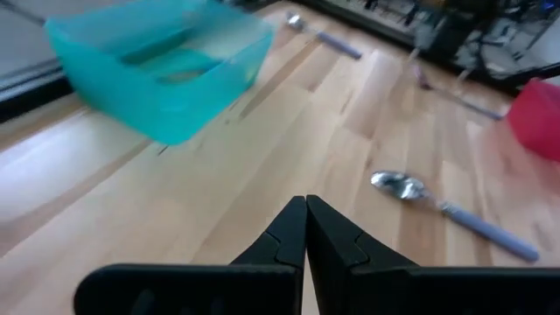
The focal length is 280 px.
Q: What's the camera's distance to the spot at (500, 166) in mm? A rough figure will do. Digits only.
A: 367
Q: Which of the spot at (430, 168) and the spot at (99, 109) is the camera farther from?
A: spot at (430, 168)
Q: Please give distance of the spot at (384, 252) from the spot at (115, 131). (in mm) A rough figure will do. Digits only.
A: 245
Q: Does the spot at (251, 231) fall at a range of less than 300 millimeters from the camera? Return a boolean.
A: true
Q: What depth does the camera see the spot at (311, 297) at in mm? A rough figure will do. Digits only.
A: 185
